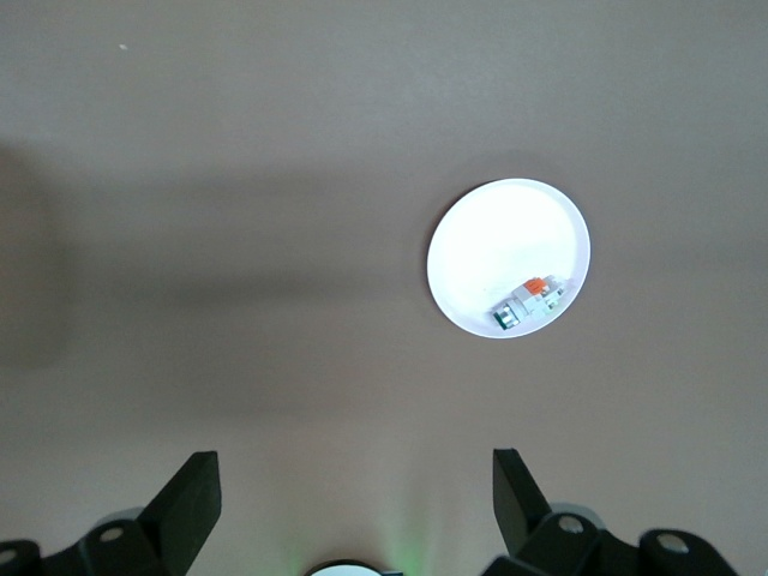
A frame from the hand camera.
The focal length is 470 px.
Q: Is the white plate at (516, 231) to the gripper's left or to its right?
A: My answer: right.
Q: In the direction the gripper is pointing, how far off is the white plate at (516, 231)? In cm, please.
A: Around 36.5 centimeters to go.
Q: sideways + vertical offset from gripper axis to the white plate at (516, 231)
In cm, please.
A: It's 15.9 centimeters to the right and 8.4 centimeters up in the gripper's frame.
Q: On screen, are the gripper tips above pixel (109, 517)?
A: Yes.
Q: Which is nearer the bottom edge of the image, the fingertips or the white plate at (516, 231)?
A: The fingertips are closer to the bottom edge than the white plate at (516, 231).
